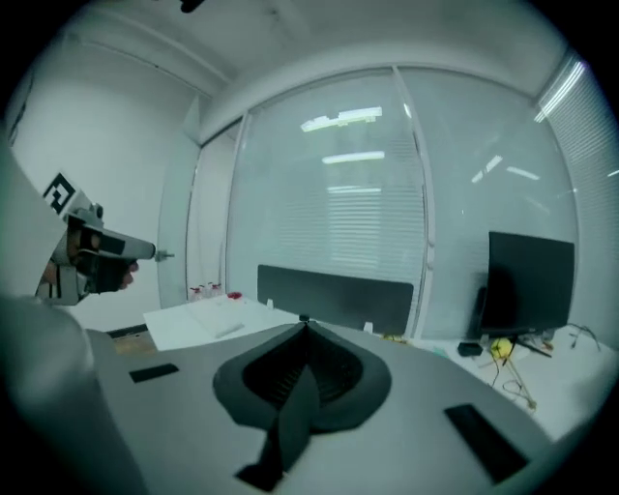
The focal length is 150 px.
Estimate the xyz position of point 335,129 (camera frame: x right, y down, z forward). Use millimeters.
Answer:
(144, -675, 679)

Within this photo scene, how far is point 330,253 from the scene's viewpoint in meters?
0.690

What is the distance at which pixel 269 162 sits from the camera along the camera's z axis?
33.90 inches

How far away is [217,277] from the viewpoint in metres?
2.015

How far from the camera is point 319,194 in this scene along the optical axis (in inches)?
28.19

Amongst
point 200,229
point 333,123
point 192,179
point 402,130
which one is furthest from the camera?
point 200,229

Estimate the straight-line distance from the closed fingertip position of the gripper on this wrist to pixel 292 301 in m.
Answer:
0.658

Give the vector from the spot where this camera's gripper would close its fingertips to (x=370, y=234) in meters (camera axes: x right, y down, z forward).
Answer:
(0.278, -0.117, 0.508)

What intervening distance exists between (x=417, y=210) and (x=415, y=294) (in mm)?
357

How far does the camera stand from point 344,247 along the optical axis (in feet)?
2.173

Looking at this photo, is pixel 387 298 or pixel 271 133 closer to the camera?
pixel 387 298

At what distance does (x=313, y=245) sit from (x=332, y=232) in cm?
11.2

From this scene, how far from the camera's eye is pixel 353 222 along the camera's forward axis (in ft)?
2.121

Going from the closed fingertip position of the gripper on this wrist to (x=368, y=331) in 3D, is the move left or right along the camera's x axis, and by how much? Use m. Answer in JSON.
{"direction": "right", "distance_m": 0.259}

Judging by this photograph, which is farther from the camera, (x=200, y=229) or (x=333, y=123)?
(x=200, y=229)

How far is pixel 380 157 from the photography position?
588 millimetres

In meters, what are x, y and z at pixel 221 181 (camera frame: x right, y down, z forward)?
(-1.260, -0.968, 1.789)

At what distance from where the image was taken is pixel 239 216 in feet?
3.154

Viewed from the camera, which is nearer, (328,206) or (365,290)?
(365,290)

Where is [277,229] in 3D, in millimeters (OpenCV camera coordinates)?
(-186, -111, 822)

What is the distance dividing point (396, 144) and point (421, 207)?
333 mm

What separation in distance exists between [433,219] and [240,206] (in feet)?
3.692

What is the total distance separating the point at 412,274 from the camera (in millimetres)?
536

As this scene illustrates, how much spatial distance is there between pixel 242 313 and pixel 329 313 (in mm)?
441

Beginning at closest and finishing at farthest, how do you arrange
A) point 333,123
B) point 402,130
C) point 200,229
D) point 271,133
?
point 402,130 → point 333,123 → point 271,133 → point 200,229

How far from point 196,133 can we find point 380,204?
2319 mm

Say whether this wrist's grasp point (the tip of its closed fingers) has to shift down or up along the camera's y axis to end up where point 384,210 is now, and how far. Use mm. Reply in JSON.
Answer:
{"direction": "up", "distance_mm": 224}
